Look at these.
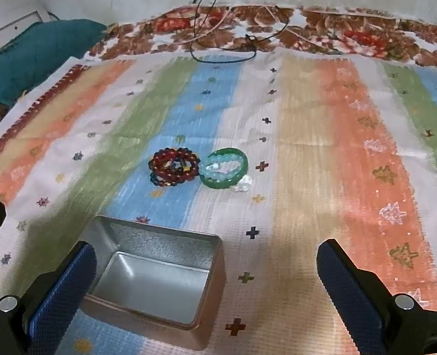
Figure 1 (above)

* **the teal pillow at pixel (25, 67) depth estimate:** 71 centimeters
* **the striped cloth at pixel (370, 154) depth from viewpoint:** 40 centimeters
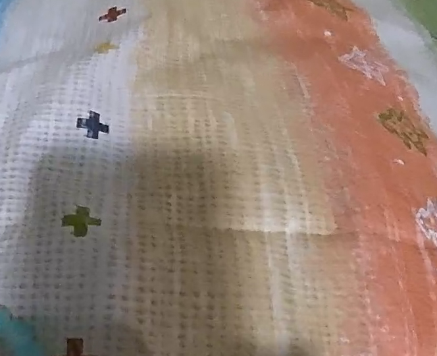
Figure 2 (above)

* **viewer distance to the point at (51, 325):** 14 centimeters
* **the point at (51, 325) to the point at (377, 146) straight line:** 20 centimeters
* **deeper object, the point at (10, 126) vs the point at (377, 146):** The point at (377, 146)
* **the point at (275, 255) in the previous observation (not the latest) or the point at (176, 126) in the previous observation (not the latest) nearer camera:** The point at (275, 255) in the previous observation (not the latest)
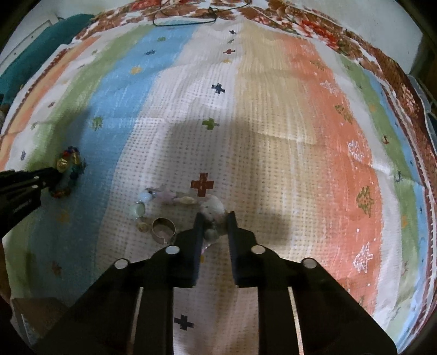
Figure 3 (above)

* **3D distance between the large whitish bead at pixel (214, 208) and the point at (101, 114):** 18 centimeters
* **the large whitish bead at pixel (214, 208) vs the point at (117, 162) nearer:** The large whitish bead at pixel (214, 208)
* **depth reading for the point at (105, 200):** 13 centimeters
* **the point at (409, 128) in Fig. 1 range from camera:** 45 centimeters
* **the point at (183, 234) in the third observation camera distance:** 9 centimeters
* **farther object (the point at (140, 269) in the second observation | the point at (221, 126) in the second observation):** The point at (221, 126) in the second observation
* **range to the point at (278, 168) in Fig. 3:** 14 centimeters
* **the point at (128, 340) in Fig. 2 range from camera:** 14 centimeters
